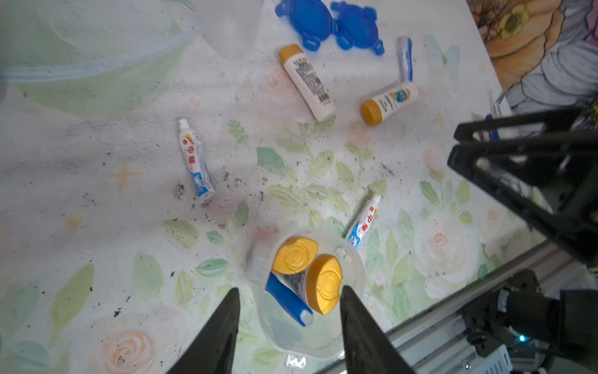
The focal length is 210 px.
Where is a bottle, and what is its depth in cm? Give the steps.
Pixel: (293, 59)
Edges: (285, 46), (329, 118)
Size in the image = √((329 − 285)² + (118 − 46)²) = 84 px
True size ≈ 12.5 cm
Depth = focal length × true size ÷ size in the image = 210 × 12.5 ÷ 84 = 31.2 cm
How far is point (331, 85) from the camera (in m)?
0.360
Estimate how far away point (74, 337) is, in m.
0.201
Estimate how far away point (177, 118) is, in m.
0.273
